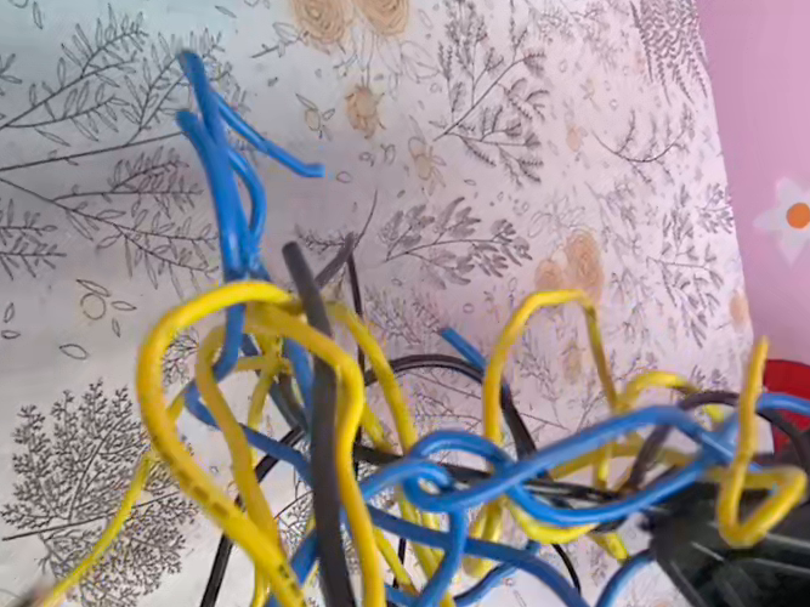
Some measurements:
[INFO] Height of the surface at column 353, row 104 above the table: 0.000 meters
